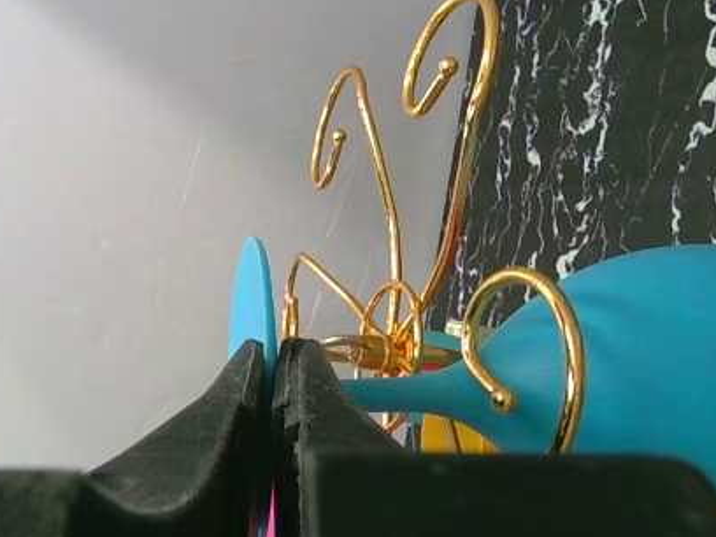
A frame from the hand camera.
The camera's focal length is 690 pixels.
The z-distance from the camera to the gold curl at column 525, row 344 is 7 inches.
The distance from the surface at column 41, row 257 to the surface at column 111, row 65 is 9 inches.
Comparing how far the surface at column 362, row 41 and the surface at column 241, row 365 are from the camera, the farther is the surface at column 362, row 41.
From the look of it, the surface at column 111, row 65 is 30 inches from the camera.
From the lens, the surface at column 550, row 272 is about 27 inches away.
The surface at column 309, row 365 is at a depth of 5 inches.
From where the picture was taken, the surface at column 113, row 390 is about 32 inches away.
The camera is separated from the surface at column 41, row 257 by 30 inches.
